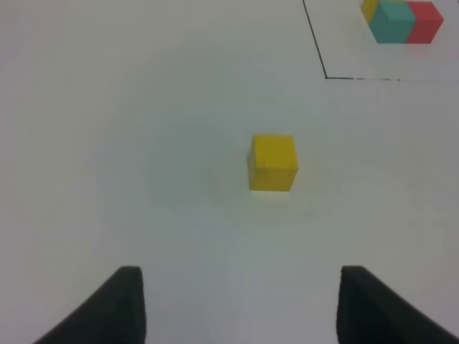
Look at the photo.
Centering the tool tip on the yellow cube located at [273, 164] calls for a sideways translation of 3.4 cm right.
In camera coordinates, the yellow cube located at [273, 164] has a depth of 38.9 cm.
